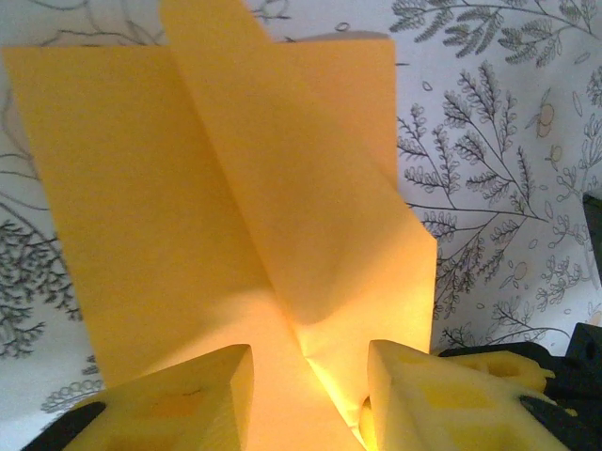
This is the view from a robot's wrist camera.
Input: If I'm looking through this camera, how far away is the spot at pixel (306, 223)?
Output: 10.7 cm.
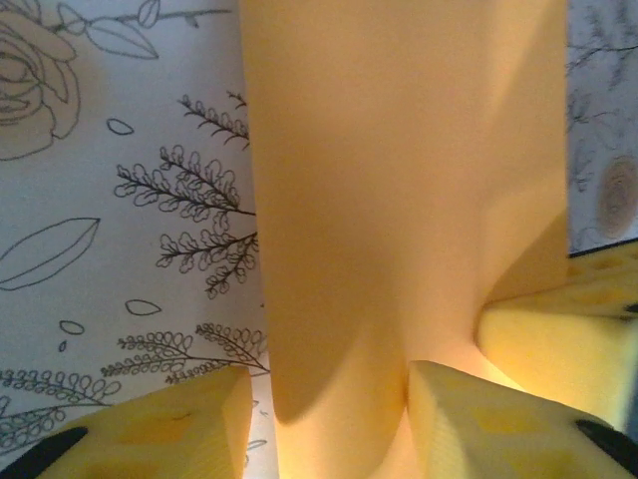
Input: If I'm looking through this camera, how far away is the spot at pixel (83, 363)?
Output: 7.8 cm.
